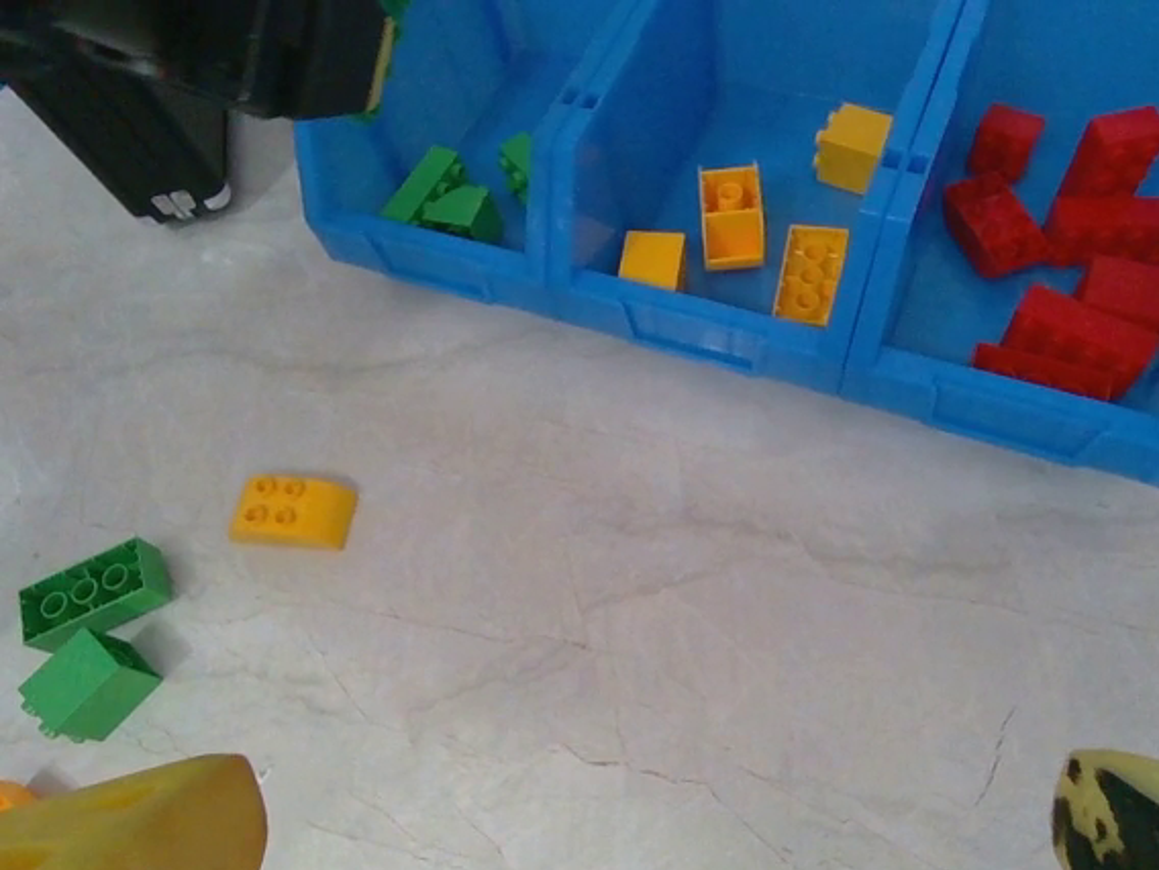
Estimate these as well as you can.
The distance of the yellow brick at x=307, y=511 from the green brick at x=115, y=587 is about 10.1 cm.
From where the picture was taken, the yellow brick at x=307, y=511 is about 40.5 cm away.
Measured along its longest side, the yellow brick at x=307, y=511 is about 5.7 cm.
